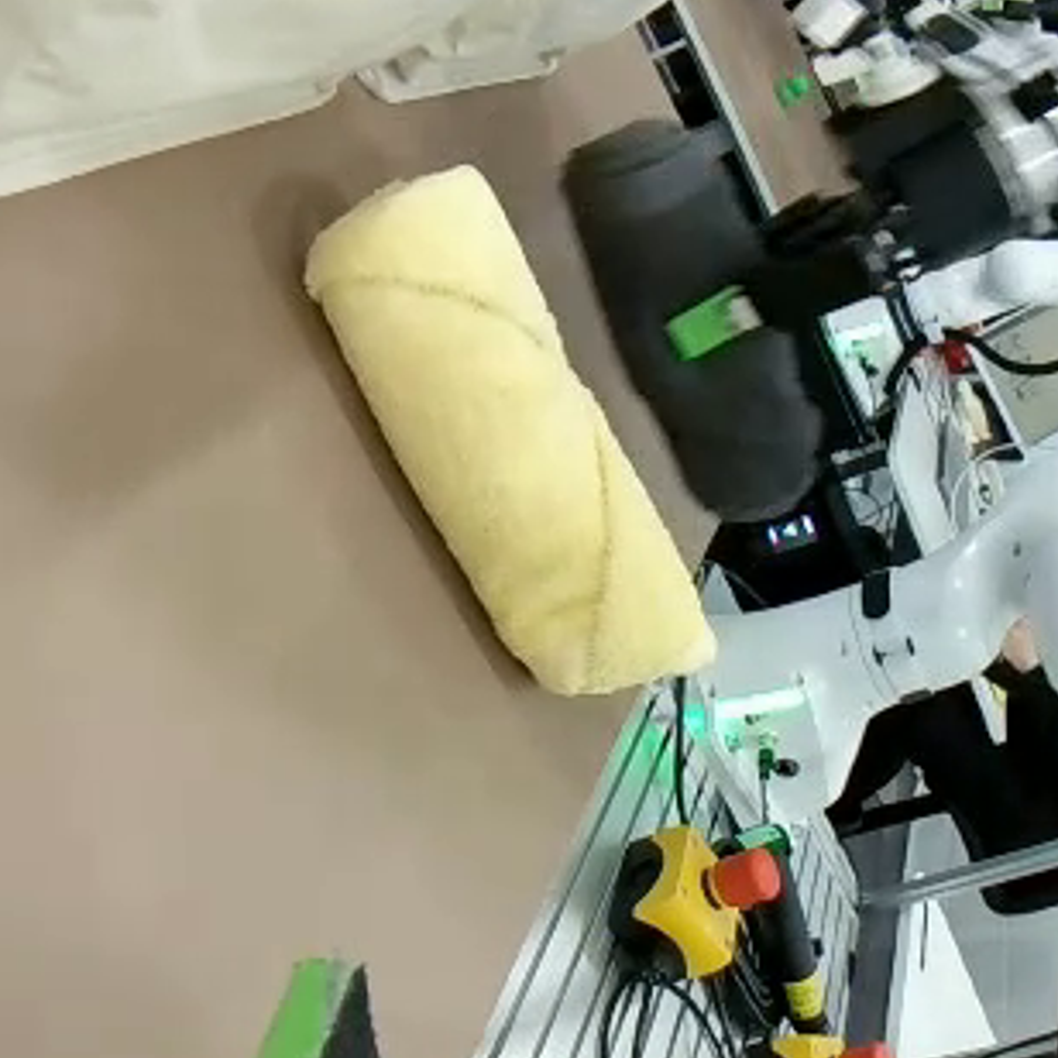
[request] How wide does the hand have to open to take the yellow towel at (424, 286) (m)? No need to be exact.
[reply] 0.08 m
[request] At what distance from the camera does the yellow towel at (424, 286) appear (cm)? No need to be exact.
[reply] 43 cm
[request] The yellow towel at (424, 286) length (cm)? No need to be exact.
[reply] 21 cm
